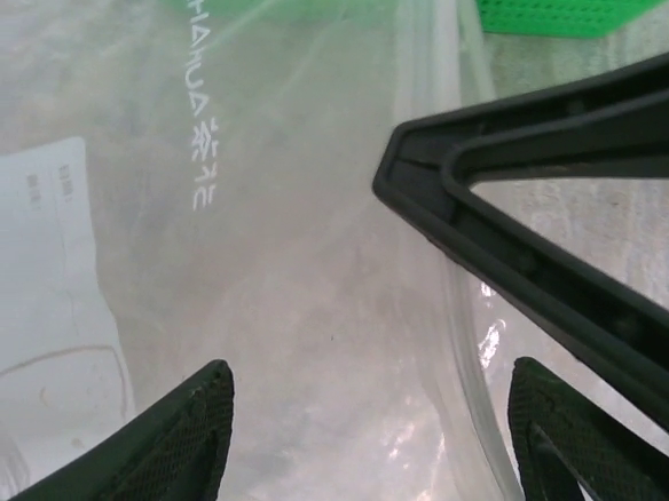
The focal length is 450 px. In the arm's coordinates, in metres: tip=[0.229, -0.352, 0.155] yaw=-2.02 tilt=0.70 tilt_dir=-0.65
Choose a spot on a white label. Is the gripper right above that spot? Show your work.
White label: at (46, 262)
Where the gripper would land: (325, 346)
Gap right in the picture ≈ -0.145 m
Gap up in the picture ≈ 0.042 m
Picture right, in the arm's axes = (cos(yaw), sin(yaw)) = (cos(-2.02), sin(-2.02)) = (-0.434, -0.901)
Picture up, in the arm's axes = (-sin(yaw), cos(yaw)) = (0.901, -0.434)
Move = gap right * picture right + gap up * picture up = -0.145 * (-0.434, -0.901) + 0.042 * (0.901, -0.434) = (0.101, 0.112) m
Goal = tip + move = (0.229, -0.352) + (0.101, 0.112) = (0.330, -0.240) m
Distance to move = sqrt(0.101^2 + 0.112^2) = 0.151 m
Lined up (within 0.02 m)? 0.151 >= 0.02, so no
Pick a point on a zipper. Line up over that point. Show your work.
Zipper: at (441, 89)
Where the gripper would land: (325, 346)
Gap right in the picture ≈ 0.069 m
Gap up in the picture ≈ 0.151 m
Picture right, in the arm's axes = (cos(yaw), sin(yaw)) = (cos(-2.02), sin(-2.02)) = (-0.434, -0.901)
Picture up, in the arm's axes = (-sin(yaw), cos(yaw)) = (0.901, -0.434)
Move = gap right * picture right + gap up * picture up = 0.069 * (-0.434, -0.901) + 0.151 * (0.901, -0.434) = (0.106, -0.128) m
Goal = tip + move = (0.229, -0.352) + (0.106, -0.128) = (0.335, -0.480) m
Distance to move = sqrt(0.106^2 + (-0.128)^2) = 0.166 m
Lined up to begin with (within 0.02 m)? 0.166 >= 0.02, so no
